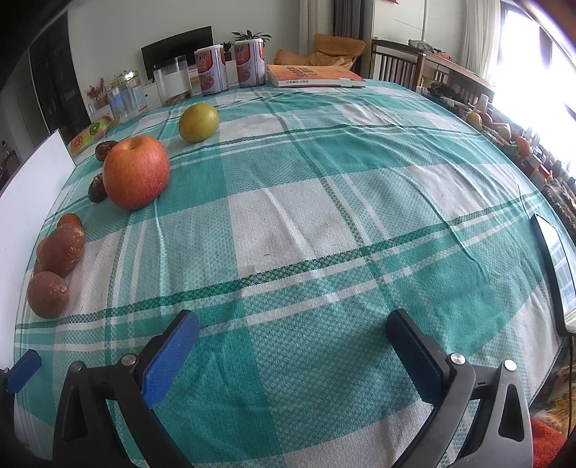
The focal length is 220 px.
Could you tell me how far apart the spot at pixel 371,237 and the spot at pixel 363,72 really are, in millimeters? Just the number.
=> 2517
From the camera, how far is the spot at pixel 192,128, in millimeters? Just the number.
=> 207
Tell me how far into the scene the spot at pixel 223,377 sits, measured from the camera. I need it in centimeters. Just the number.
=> 9.1
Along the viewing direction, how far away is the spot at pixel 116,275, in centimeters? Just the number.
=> 12.4
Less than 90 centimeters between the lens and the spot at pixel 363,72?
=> No.
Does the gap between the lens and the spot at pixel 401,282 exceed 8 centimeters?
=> Yes.
